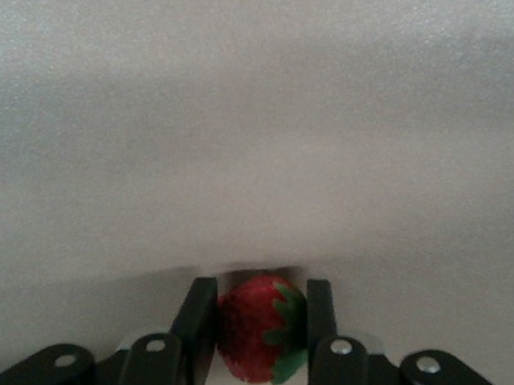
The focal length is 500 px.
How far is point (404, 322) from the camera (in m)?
0.17
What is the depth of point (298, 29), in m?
0.15
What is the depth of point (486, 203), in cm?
16.6
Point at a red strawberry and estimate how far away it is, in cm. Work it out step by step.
Location: (260, 343)
Edges: (261, 275), (261, 381)
Size in the image = 381 - 275 = 106 px
Physical size ≈ 3.0 cm
Depth = focal length · physical size / size in the image = 500 · 3.0 / 106 = 14.2 cm
